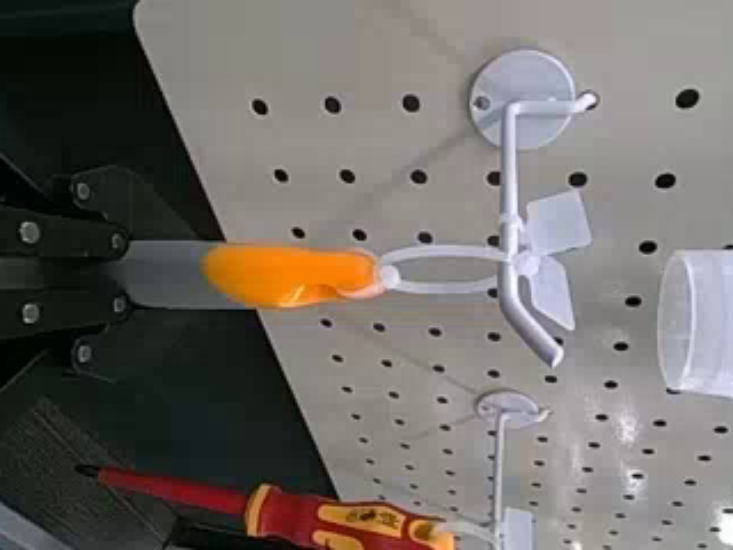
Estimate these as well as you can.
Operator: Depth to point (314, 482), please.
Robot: Seen from the camera, point (314, 482) lies at a depth of 458 millimetres.
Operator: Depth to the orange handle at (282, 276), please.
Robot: Seen from the camera, the orange handle at (282, 276) lies at a depth of 116 millimetres.
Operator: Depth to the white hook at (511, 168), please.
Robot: Seen from the camera, the white hook at (511, 168) lies at a depth of 129 millimetres.
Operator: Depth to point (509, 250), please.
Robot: Seen from the camera, point (509, 250) lies at a depth of 107 millimetres.
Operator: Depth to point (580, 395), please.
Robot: Seen from the camera, point (580, 395) lies at a depth of 250 millimetres.
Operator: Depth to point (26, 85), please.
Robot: Seen from the camera, point (26, 85) lies at a depth of 232 millimetres.
